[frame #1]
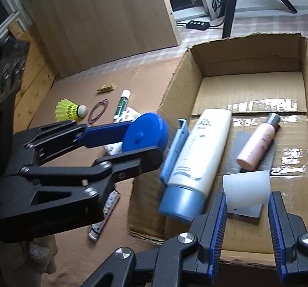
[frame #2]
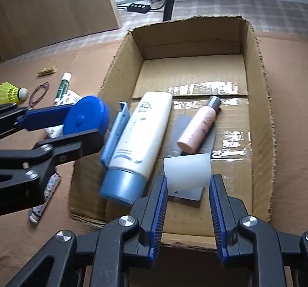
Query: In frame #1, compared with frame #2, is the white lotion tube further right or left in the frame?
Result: Right.
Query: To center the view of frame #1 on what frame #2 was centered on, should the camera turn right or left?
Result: Right.
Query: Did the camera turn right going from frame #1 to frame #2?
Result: Yes.
